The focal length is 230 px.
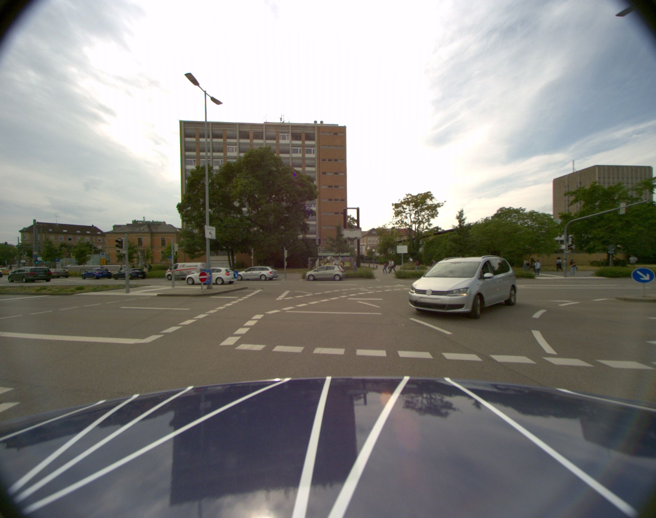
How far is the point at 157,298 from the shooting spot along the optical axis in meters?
11.9

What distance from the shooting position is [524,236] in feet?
81.8

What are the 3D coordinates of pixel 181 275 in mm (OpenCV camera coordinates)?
(-16416, 1574, 25512)

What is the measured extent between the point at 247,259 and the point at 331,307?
141 ft

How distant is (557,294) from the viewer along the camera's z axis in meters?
11.6

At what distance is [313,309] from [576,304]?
388 inches

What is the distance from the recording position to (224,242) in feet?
111

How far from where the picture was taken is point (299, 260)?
41358 mm

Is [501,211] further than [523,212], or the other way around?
[501,211]

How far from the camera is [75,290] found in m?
15.7

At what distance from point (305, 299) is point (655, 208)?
149 ft

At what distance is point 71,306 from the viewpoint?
1006cm

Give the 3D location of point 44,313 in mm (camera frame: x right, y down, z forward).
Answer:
(-10666, 1919, 8615)

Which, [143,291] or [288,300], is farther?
[143,291]

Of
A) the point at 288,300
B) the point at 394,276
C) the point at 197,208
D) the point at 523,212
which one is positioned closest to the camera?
the point at 288,300

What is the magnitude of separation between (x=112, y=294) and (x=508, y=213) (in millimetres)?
38654

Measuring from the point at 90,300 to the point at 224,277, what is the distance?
766cm

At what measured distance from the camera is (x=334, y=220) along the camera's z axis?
204 feet

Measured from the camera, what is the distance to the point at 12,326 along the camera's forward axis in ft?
22.0

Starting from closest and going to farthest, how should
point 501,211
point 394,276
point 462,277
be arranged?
point 462,277, point 394,276, point 501,211

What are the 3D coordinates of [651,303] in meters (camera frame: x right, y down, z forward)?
(11.81, 1.53, 8.44)

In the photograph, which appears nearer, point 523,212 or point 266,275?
point 266,275

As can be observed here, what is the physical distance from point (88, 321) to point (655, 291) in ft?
81.7
